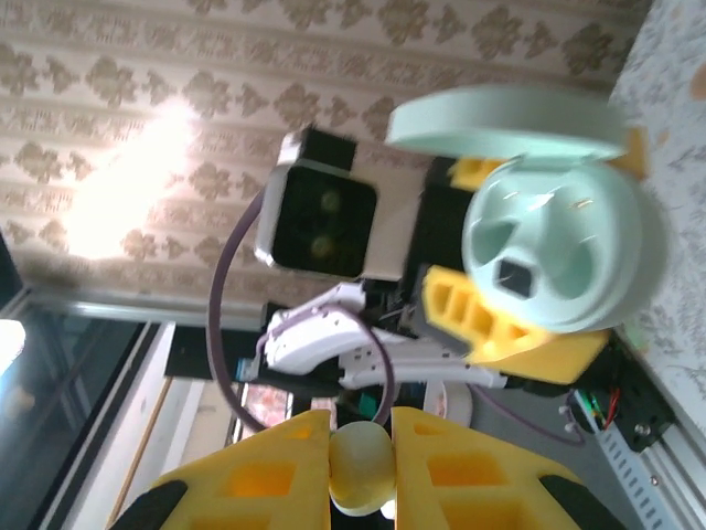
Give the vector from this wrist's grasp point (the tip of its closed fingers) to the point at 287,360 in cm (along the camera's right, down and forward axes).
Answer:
(-7.0, 6.1, 34.0)

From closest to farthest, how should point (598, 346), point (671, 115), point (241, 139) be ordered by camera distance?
point (598, 346) → point (671, 115) → point (241, 139)

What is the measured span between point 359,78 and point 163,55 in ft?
0.923

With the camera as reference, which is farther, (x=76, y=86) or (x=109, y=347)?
(x=109, y=347)

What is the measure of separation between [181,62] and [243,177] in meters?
0.189

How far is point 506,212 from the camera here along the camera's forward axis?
123mm

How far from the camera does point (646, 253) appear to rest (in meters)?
0.084

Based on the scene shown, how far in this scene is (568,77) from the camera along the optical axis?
0.641m

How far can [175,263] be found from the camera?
0.810 metres

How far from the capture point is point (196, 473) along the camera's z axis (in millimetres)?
65

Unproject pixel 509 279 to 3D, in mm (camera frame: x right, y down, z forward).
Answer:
(40, 4, 113)

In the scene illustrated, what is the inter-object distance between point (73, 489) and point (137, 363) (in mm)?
1172

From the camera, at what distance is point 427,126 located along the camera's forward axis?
0.089 meters

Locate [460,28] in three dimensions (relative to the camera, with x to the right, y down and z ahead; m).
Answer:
(0.147, -0.332, 0.600)

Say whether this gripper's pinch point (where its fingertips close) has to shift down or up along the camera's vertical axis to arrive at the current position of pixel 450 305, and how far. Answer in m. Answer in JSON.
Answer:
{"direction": "up", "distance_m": 0.022}

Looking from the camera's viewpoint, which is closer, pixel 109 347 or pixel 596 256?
pixel 596 256

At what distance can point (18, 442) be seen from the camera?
2951 mm

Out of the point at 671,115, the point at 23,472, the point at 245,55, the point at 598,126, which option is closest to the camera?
the point at 598,126

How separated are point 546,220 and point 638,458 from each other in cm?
51.1

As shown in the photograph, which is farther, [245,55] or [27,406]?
[27,406]

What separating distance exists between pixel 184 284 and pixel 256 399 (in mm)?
3881

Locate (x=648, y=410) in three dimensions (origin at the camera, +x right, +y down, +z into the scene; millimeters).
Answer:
(313, 156, 457)

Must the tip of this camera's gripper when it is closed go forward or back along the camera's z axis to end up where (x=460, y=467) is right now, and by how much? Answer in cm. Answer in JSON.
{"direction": "back", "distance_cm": 2.2}

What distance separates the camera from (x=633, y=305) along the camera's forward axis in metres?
0.088

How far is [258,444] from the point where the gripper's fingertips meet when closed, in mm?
27

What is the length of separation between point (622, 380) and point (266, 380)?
1.340 ft

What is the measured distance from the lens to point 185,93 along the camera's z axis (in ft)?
2.096
